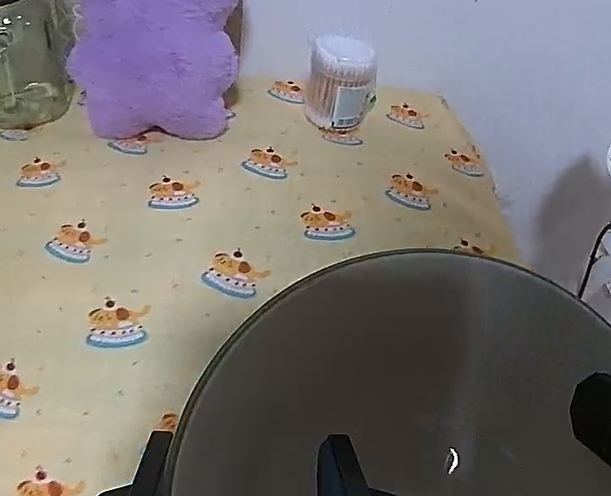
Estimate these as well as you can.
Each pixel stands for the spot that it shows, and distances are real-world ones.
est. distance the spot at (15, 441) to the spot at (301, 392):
21.1 cm
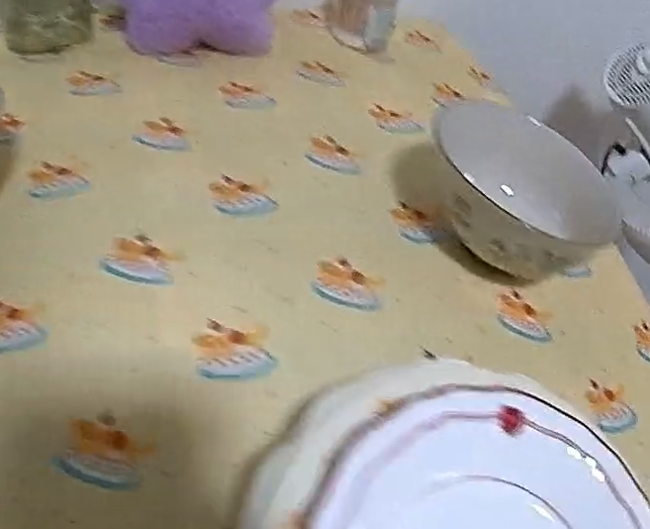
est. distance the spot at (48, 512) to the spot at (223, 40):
39.6 cm
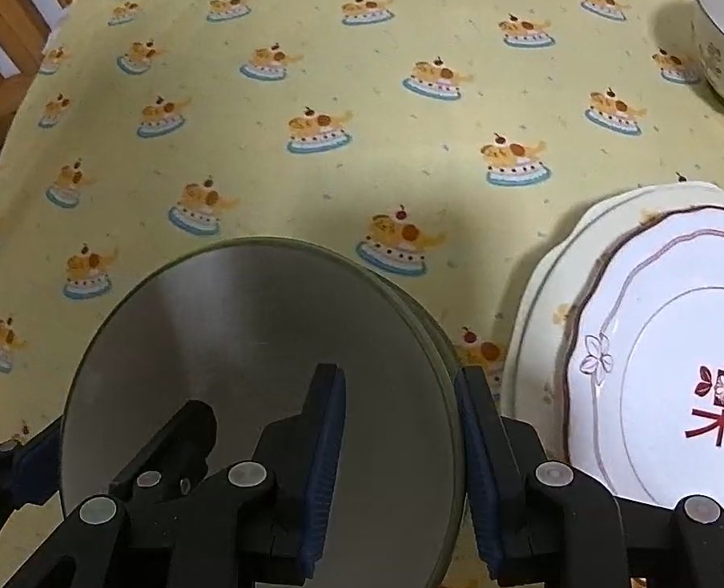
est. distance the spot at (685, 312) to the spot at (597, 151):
11.4 cm
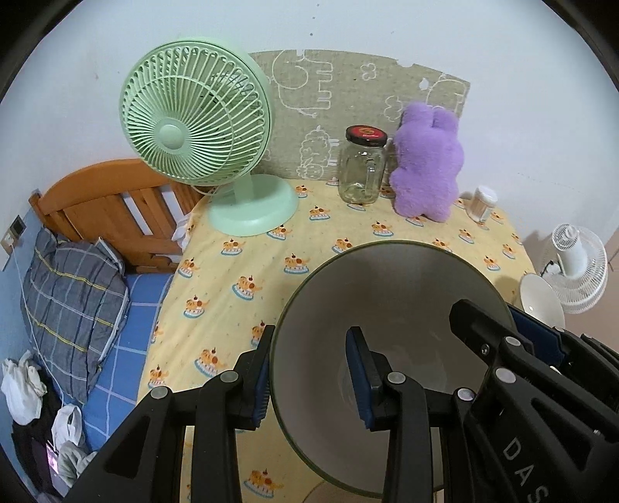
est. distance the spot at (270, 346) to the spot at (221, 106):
21.9 cm
